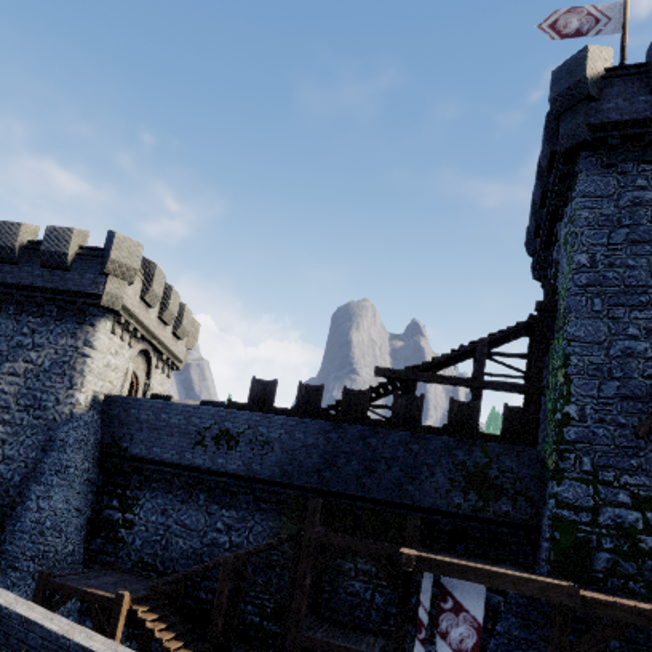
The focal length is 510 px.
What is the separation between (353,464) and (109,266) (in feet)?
42.6

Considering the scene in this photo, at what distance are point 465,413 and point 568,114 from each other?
420 inches

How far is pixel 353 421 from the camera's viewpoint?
2038 cm

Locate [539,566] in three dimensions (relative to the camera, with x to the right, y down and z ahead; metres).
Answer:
(6.67, 7.70, 16.23)

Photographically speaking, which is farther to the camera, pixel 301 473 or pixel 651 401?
pixel 301 473

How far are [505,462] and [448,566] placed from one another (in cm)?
624

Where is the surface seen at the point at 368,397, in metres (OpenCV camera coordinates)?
(1.59, 2.97, 20.58)

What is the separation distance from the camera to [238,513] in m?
19.3

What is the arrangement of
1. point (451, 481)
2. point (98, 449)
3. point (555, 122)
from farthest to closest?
point (555, 122) → point (98, 449) → point (451, 481)

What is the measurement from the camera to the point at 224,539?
19018 millimetres

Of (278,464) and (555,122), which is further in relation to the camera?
(555,122)

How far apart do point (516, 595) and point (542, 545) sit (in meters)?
2.28

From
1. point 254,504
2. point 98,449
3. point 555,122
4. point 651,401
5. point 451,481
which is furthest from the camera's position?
point 555,122

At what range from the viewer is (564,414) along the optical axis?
53.6ft

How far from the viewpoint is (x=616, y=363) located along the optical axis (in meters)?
16.5

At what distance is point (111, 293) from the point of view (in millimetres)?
21215

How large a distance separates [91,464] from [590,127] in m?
21.9

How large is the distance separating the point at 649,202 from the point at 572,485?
30.1 ft

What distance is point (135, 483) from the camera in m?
20.5

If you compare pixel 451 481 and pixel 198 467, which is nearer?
pixel 451 481

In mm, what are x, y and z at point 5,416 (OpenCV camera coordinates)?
(-13635, 3829, 19847)

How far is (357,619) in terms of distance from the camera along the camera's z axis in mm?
17240

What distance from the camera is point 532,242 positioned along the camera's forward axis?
2890 centimetres
